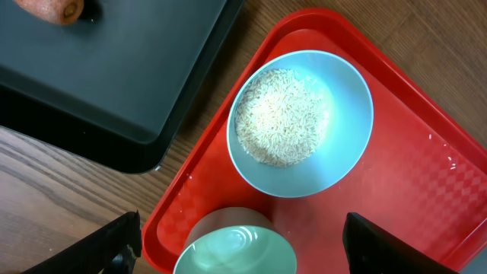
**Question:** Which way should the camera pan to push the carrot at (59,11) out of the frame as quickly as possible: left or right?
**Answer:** Right

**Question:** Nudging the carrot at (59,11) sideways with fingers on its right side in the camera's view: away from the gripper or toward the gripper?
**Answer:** Away from the gripper

